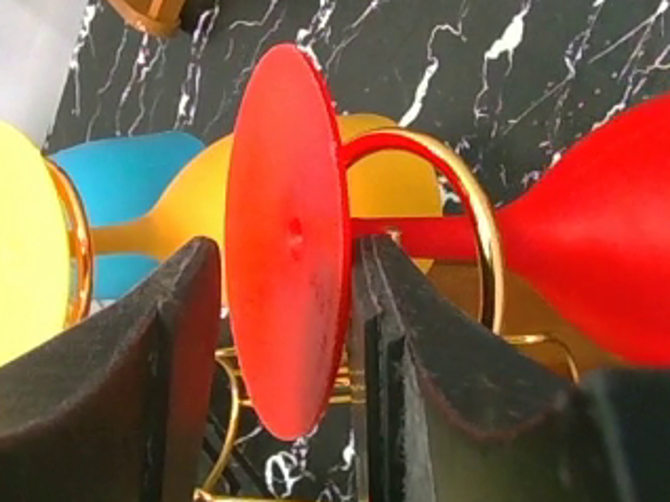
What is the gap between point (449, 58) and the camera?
44.7cm

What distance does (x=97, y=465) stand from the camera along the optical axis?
2.69 inches

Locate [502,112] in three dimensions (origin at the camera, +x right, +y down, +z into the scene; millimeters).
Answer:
(87, -72, 429)

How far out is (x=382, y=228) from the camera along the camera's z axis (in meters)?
0.159

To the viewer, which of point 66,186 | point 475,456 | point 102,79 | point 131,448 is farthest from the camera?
point 102,79

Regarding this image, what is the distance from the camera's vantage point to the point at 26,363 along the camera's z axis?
0.294ft

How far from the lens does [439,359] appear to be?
0.294 ft

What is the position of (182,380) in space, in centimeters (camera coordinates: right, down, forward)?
(-2.0, 1.7, 11.3)

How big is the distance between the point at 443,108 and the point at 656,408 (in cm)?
42.9

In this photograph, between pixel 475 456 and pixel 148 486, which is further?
pixel 148 486

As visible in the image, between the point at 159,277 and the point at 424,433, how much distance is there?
0.191ft

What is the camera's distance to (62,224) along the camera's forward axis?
214 mm

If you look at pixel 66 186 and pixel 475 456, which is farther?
pixel 66 186

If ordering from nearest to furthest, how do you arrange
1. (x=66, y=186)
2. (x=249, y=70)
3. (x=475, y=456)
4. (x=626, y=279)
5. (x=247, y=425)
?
(x=475, y=456)
(x=626, y=279)
(x=66, y=186)
(x=249, y=70)
(x=247, y=425)

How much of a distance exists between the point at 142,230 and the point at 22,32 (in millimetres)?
530

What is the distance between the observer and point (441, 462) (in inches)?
2.58

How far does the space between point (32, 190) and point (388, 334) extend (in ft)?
0.500

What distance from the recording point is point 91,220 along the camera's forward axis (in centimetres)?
34.6

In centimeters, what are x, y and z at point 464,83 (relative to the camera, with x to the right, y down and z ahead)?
(7.0, -9.1, 44.3)

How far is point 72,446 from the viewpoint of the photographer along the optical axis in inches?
2.45

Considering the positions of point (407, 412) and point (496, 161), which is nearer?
point (407, 412)

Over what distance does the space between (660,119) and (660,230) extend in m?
0.026

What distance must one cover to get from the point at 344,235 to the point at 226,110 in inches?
17.92
